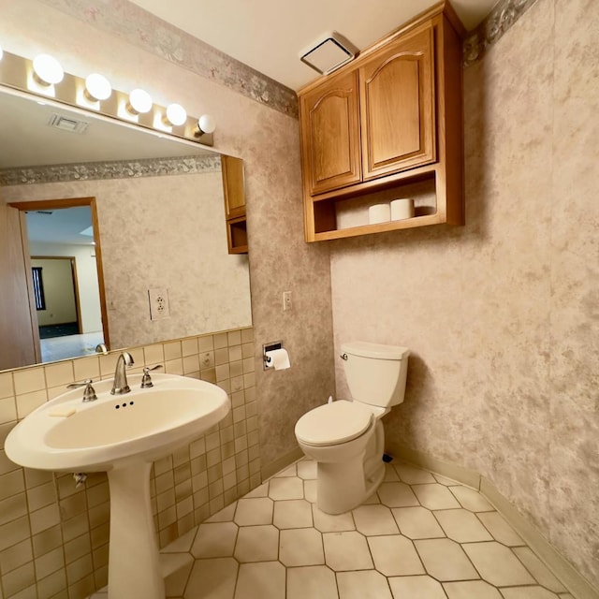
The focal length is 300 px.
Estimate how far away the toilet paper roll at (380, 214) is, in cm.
162.2
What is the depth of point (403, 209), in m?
1.54
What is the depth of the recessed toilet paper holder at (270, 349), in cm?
176.5
